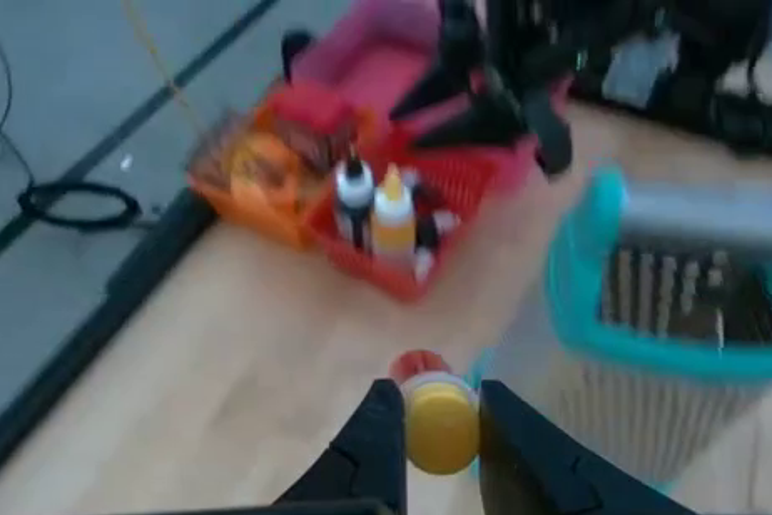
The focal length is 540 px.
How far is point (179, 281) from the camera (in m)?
0.472
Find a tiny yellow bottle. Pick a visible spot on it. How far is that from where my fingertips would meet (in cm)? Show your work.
Where the fingertips would meet: pixel (442, 401), depth ~ 11.0 cm
Tiny yellow bottle: pixel (393, 224), depth ~ 39.9 cm
Ahead = object depth - fingertip depth = 39.9 - 11.0 = 28.9 cm
Right of the fingertips ~ -0.9 cm
Down from the fingertips ~ -7.9 cm
Distance = sqrt(ahead**2 + right**2 + down**2) = sqrt(28.9**2 + (-0.9)**2 + (-7.9)**2) = 30.0 cm
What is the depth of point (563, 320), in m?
0.235
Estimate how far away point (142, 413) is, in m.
0.408
